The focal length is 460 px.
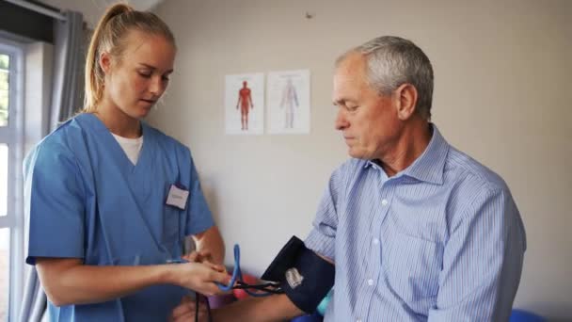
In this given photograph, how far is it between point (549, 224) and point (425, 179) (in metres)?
1.99

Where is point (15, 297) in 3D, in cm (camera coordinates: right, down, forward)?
(-170, 86, 291)

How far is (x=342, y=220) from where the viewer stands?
4.30 ft

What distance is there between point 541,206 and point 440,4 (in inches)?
54.1

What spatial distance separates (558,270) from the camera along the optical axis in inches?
107

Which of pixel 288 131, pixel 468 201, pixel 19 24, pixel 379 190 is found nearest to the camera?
pixel 468 201

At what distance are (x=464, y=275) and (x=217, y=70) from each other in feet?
9.29

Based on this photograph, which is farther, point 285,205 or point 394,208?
point 285,205

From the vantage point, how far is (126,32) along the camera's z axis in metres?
1.27

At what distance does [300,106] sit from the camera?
3.28 metres

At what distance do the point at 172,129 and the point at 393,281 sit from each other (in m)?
2.86

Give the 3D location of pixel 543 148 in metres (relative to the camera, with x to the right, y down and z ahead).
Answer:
(1.52, -0.07, 2.72)

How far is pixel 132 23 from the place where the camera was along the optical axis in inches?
50.6

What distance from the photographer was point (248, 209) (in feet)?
11.4

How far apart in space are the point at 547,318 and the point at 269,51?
2.48 metres

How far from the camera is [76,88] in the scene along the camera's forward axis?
2.83m

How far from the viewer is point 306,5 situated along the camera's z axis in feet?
10.7

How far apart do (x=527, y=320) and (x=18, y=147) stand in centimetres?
316

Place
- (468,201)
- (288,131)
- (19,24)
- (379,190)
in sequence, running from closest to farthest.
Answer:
(468,201), (379,190), (19,24), (288,131)

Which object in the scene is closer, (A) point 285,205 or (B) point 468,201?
(B) point 468,201

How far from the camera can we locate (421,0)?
294 centimetres

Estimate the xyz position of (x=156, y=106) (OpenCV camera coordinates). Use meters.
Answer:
(-1.05, -0.44, 3.76)
